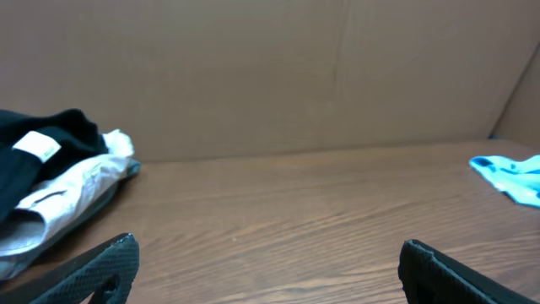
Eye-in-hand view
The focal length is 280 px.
how far sideways is the white garment at 62,197 from the tool tip
[centimeters] Tell me briefly.
=> Close to 23.7 cm to the left.
Given the gripper's current pointing direction, how far ahead of the fingertips is the white garment at 62,197 (centimeters)? Tell me briefly.
=> I'd say 18.4 cm.
